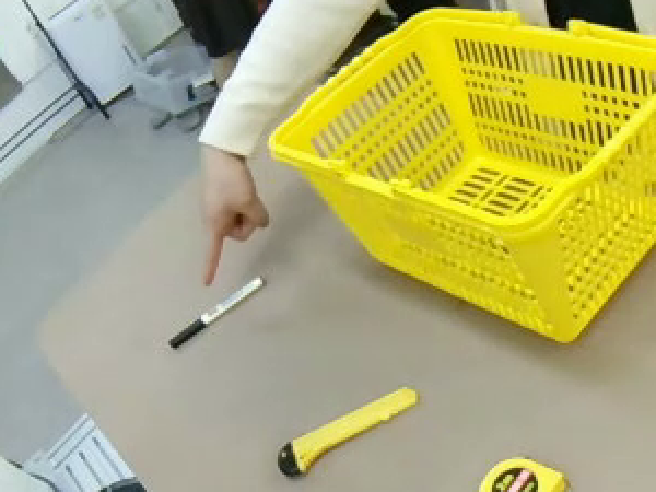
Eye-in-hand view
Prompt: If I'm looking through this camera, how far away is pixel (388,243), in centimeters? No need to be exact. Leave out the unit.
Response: 80

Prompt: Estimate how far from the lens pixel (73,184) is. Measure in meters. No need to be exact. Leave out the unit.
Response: 3.83

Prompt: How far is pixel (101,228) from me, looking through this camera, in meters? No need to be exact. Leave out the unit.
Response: 3.33

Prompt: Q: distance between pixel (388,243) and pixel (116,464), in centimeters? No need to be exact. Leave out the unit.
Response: 54

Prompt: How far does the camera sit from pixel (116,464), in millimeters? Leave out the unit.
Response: 1068

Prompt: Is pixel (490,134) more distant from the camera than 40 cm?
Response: Yes.

